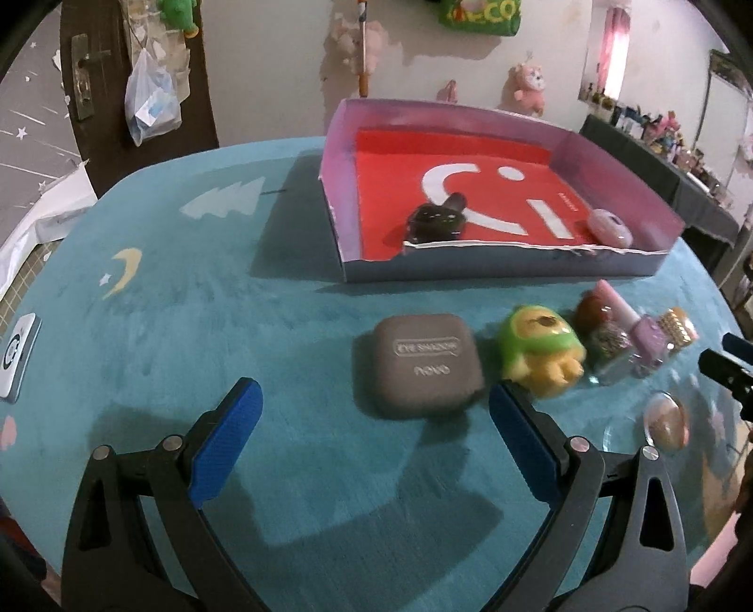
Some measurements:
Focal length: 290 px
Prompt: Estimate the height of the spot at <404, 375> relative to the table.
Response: 17 mm

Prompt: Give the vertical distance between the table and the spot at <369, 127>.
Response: 31 mm

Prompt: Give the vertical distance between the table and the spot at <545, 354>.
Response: 29 mm

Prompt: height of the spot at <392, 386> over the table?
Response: 16 mm

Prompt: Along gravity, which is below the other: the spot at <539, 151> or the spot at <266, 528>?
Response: the spot at <266, 528>

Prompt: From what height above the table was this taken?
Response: 127 mm

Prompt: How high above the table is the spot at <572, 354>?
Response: 30 mm

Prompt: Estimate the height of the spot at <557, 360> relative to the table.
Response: 30 mm

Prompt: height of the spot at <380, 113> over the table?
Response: 49 mm

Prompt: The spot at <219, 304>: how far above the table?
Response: 0 mm

